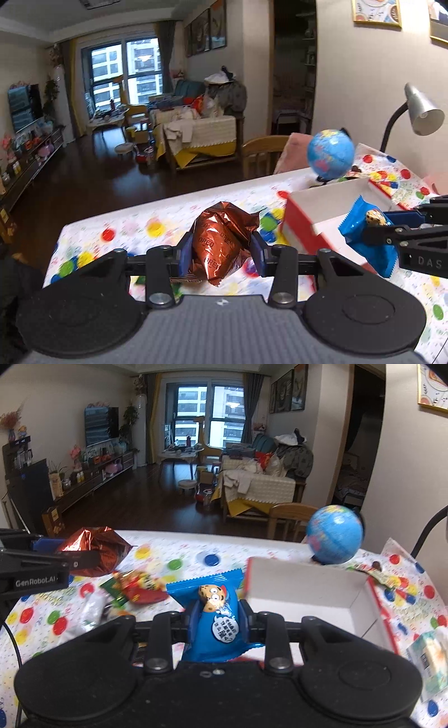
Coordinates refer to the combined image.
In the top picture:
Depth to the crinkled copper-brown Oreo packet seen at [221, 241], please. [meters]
0.142m
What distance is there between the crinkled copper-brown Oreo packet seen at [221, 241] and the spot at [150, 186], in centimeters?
205.6cm
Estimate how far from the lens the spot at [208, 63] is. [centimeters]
270.7cm
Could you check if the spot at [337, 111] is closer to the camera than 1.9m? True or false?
True
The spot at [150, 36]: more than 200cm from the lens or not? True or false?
True
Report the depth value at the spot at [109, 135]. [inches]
138.9in
